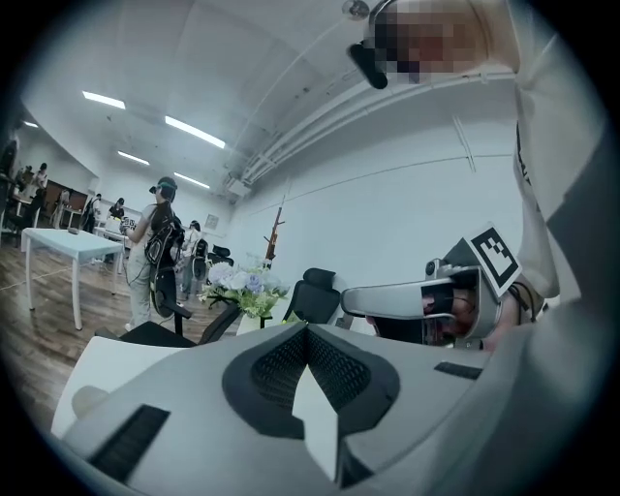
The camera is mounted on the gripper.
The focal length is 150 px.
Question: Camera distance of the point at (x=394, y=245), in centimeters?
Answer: 101.5 centimeters

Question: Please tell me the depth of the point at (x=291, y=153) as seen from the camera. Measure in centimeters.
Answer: 197.4 centimeters

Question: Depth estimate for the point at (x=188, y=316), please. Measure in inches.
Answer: 29.8 inches

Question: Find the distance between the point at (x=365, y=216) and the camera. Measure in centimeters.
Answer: 125.5 centimeters

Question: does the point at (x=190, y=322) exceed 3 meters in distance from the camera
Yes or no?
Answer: no

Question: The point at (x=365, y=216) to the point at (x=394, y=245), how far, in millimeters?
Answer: 384 millimeters

